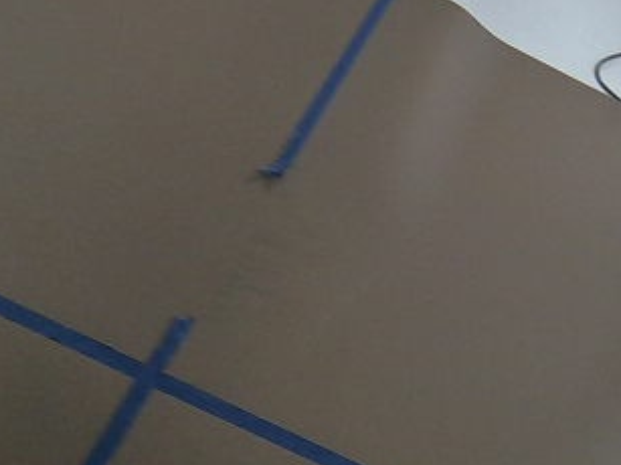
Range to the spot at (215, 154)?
58.2 cm
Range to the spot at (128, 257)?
51.9 cm
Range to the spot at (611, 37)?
95.3 cm
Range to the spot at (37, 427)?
44.6 cm
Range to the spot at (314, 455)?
46.2 cm
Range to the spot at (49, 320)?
48.5 cm
